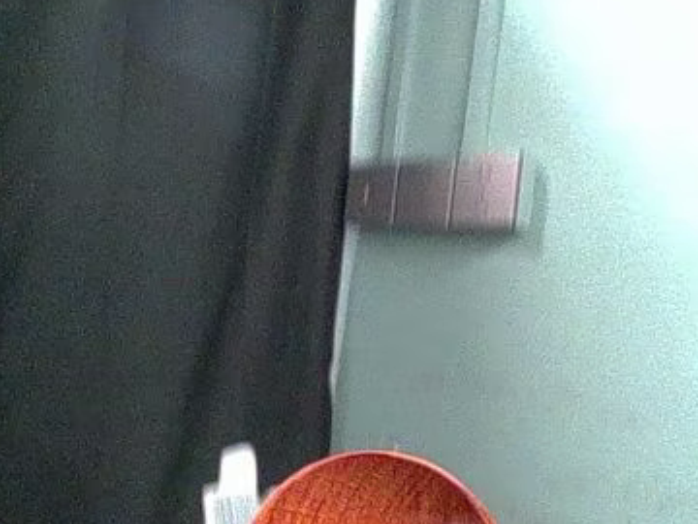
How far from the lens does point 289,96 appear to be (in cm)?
99.2

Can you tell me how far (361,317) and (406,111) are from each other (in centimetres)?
27.9

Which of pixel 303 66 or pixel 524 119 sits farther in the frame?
pixel 303 66

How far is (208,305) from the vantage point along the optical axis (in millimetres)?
940

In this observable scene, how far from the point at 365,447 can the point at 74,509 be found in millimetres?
372

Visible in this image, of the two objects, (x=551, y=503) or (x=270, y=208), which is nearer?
(x=551, y=503)

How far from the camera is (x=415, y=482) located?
0.161 meters

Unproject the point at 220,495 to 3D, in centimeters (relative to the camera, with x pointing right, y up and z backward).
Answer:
(-6.6, -12.0, -38.6)

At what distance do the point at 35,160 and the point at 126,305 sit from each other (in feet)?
0.630

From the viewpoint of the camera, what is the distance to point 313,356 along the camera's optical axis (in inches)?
40.04

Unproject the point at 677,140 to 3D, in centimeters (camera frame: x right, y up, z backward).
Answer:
(33.2, 12.3, -78.7)

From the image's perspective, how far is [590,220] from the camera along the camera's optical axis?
839 mm

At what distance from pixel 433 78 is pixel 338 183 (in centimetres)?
18.1

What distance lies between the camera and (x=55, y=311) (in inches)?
32.50

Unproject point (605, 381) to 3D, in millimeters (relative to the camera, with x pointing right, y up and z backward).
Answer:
(269, -126, -811)

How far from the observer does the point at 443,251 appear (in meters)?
0.956

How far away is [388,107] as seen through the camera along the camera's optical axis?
40.37 inches

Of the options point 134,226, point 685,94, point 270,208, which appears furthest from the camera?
point 270,208

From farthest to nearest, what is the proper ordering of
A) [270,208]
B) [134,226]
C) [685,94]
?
[270,208] > [134,226] > [685,94]

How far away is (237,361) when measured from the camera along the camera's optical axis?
96.6 centimetres

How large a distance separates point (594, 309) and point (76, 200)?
0.576 meters

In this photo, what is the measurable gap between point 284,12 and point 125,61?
23.2 centimetres

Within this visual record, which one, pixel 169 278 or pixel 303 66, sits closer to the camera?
pixel 169 278
